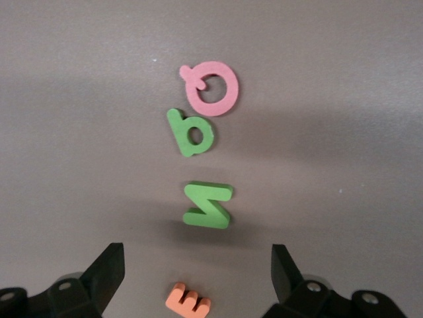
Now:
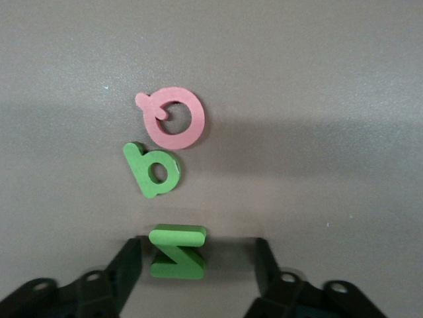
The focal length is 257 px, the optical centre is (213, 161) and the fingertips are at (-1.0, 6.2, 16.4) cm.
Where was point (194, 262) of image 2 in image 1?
[221, 214]
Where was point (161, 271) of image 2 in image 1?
[192, 219]
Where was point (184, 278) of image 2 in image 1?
[211, 228]
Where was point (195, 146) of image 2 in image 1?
[228, 114]
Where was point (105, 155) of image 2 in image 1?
[150, 119]
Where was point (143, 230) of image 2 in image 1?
[179, 184]
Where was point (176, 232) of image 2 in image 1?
[207, 188]
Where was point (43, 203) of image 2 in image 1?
[97, 157]
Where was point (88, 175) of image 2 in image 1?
[135, 135]
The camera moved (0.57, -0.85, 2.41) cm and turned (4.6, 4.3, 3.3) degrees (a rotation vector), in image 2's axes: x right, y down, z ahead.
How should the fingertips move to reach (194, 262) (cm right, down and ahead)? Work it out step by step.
Same point in image 1: (221, 214)
Lens distortion: small
Without the rotation = (221, 214) rotated by (-4.6, -4.3, -3.3) degrees = (205, 236)
Shift in y = 236 - 262 = -26 px
Pixels from centre = 236 - 161 = 75 px
Depth = (focal length * move down - pixels from centre * move ahead) / shift = (257 * (-0.85) - 75 * 2.41) / (-26) = (-218.45 - 180.75) / (-26) = -399.2 / (-26) = 15.4 cm
Right of the camera = (x - centre x) * depth / focal length = (194 - 213) * 15.4 / 257 = -1.1 cm
Down from the camera = (y - centre y) * depth / focal length = (262 - 161) * 15.4 / 257 = 6.1 cm
Offset = (right, down, depth) - fingertips = (-1.1, 6.1, 15.4) - (-1.0, 6.2, 16.4) = (-0.1, -0.1, -1.0) cm
Between the fingers? yes
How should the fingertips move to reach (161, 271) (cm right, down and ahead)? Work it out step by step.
Same point in image 1: (192, 219)
Lens distortion: small
Without the rotation = (192, 219) rotated by (-4.6, -4.3, -3.3) degrees = (176, 243)
Shift in y = 243 - 271 = -28 px
Pixels from centre = 243 - 161 = 82 px
Depth = (focal length * move down - pixels from centre * move ahead) / shift = (257 * (-0.85) - 82 * 2.41) / (-28) = (-218.45 - 197.62) / (-28) = -416.07 / (-28) = 14.9 cm
Right of the camera = (x - centre x) * depth / focal length = (161 - 213) * 14.9 / 257 = -3.0 cm
Down from the camera = (y - centre y) * depth / focal length = (271 - 161) * 14.9 / 257 = 6.4 cm
Offset = (right, down, depth) - fingertips = (-3.0, 6.4, 14.9) - (-1.0, 6.2, 16.4) = (-2.0, 0.2, -1.5) cm
Between the fingers? maybe
